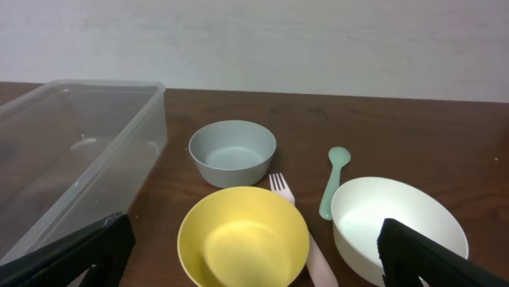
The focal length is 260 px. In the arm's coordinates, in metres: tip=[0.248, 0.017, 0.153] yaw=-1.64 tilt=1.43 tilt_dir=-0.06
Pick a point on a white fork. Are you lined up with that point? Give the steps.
White fork: pixel (319, 268)
Where the gripper would land if lowered straight down: below the picture
Offset right in the picture ≈ 0.058 m
Offset up in the picture ≈ 0.084 m
Picture right, in the arm's axes = (cos(yaw), sin(yaw)) = (cos(-1.64), sin(-1.64)) = (-0.069, -0.998)
Picture up, in the arm's axes = (-sin(yaw), cos(yaw)) = (0.998, -0.069)
Move = offset right · picture right + offset up · picture up = 0.058 · (-0.069, -0.998) + 0.084 · (0.998, -0.069) = (0.080, -0.064) m
New position = tip + move = (0.248, 0.017) + (0.080, -0.064) = (0.328, -0.047) m
Distance to move = √(0.080² + (-0.064)²) = 0.102 m
Lined up (within 0.02 m)? 0.102 ≥ 0.02, so no
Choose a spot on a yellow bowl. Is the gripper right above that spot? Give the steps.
Yellow bowl: pixel (242, 242)
Where the gripper would land if lowered straight down: below the picture
Offset right in the picture ≈ -0.017 m
Offset up in the picture ≈ 0.112 m
Picture right, in the arm's axes = (cos(yaw), sin(yaw)) = (cos(-1.64), sin(-1.64)) = (-0.069, -0.998)
Picture up, in the arm's axes = (-sin(yaw), cos(yaw)) = (0.998, -0.069)
Move = offset right · picture right + offset up · picture up = -0.017 · (-0.069, -0.998) + 0.112 · (0.998, -0.069) = (0.113, 0.009) m
New position = tip + move = (0.248, 0.017) + (0.113, 0.009) = (0.361, 0.026) m
Distance to move = √(0.113² + 0.009²) = 0.113 m
Lined up (within 0.02 m)? 0.113 ≥ 0.02, so no
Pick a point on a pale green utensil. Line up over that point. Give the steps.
Pale green utensil: pixel (339, 156)
Where the gripper would land if lowered straight down: below the picture
Offset right in the picture ≈ 0.124 m
Offset up in the picture ≈ 0.254 m
Picture right, in the arm's axes = (cos(yaw), sin(yaw)) = (cos(-1.64), sin(-1.64)) = (-0.069, -0.998)
Picture up, in the arm's axes = (-sin(yaw), cos(yaw)) = (0.998, -0.069)
Move = offset right · picture right + offset up · picture up = 0.124 · (-0.069, -0.998) + 0.254 · (0.998, -0.069) = (0.245, -0.141) m
New position = tip + move = (0.248, 0.017) + (0.245, -0.141) = (0.493, -0.124) m
Distance to move = √(0.245² + (-0.141)²) = 0.283 m
Lined up before moving (within 0.02 m)? 0.283 ≥ 0.02, so no
